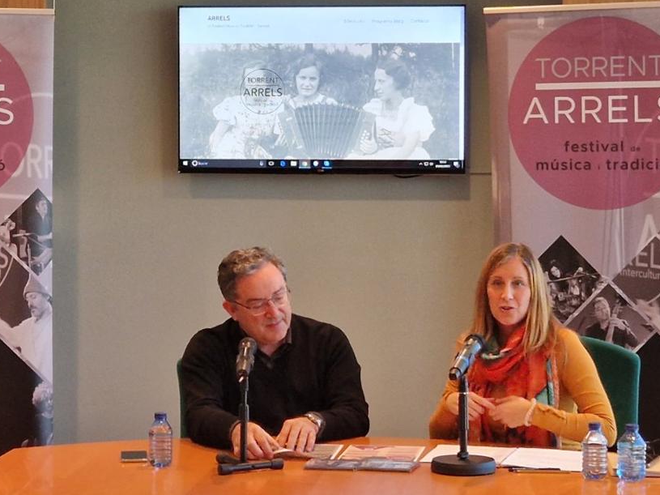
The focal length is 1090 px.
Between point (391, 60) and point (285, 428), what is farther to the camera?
point (391, 60)

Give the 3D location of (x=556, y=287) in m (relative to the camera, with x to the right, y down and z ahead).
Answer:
(0.92, 0.16, 4.50)

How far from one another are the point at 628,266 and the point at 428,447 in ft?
5.58

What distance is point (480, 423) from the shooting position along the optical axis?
3258 mm

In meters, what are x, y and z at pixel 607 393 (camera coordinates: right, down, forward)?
(0.87, 0.46, 3.47)

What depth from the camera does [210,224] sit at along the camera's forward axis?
512 cm

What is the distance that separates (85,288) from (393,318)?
1.47 m

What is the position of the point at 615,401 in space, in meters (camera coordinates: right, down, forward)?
(0.89, 0.48, 3.45)

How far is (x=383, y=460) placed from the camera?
9.45 feet

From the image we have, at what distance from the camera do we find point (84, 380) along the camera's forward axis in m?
5.13

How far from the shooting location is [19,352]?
14.5 ft

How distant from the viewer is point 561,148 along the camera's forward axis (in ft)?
14.8

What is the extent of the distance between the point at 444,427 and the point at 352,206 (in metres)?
1.92

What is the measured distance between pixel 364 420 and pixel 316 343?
0.29 metres

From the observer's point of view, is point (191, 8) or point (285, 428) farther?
point (191, 8)

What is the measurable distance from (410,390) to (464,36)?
165 centimetres

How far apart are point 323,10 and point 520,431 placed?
245 centimetres

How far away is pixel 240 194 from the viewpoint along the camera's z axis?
5105mm

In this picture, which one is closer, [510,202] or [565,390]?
[565,390]

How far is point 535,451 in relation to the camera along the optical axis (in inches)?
118

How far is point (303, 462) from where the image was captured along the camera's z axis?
9.48ft
